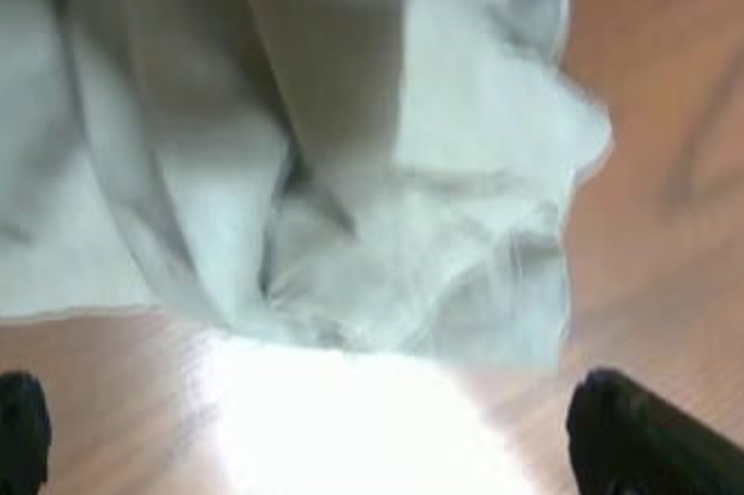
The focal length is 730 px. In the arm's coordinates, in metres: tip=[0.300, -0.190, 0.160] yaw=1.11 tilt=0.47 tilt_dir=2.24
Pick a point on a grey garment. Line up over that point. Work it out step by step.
Grey garment: pixel (229, 117)
Where the gripper would land: (210, 233)
Offset right in the image ≈ 0.007 m
Offset up in the image ≈ 0.040 m
Image right, in the arm's axes = (cos(yaw), sin(yaw)) = (cos(1.11), sin(1.11)) = (0.445, 0.896)
Image up, in the arm's axes = (-sin(yaw), cos(yaw)) = (-0.896, 0.445)
Move = offset right × image right + offset up × image up = 0.007 × (0.445, 0.896) + 0.040 × (-0.896, 0.445) = (-0.033, 0.024) m
Goal = tip + move = (0.300, -0.190) + (-0.033, 0.024) = (0.267, -0.166) m
Distance to move = √((-0.033)² + 0.024²) = 0.041 m
Lined up already (within 0.02 m)? 0.041 ≥ 0.02, so no
